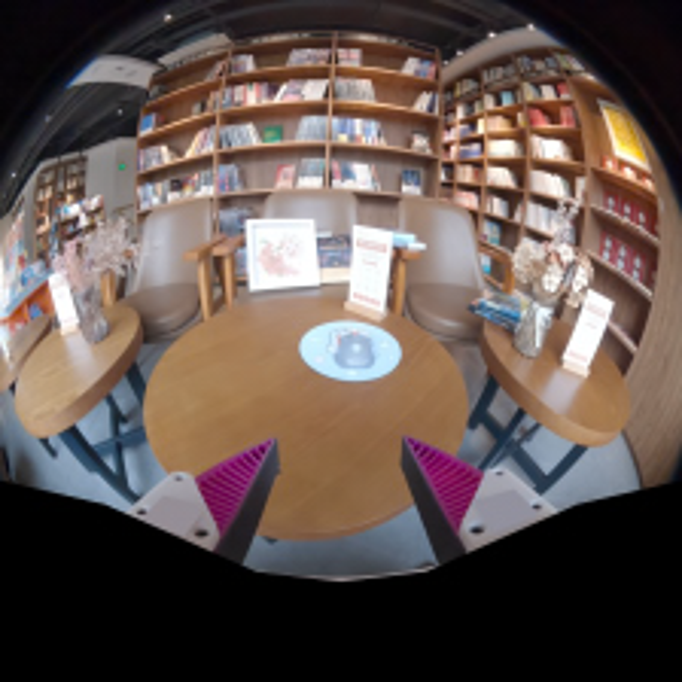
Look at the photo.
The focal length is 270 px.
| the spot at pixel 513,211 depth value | 2.232 meters |
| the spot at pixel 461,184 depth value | 2.948 meters |
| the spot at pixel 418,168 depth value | 1.878 meters |
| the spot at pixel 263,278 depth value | 0.976 meters |
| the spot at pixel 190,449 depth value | 0.301 meters |
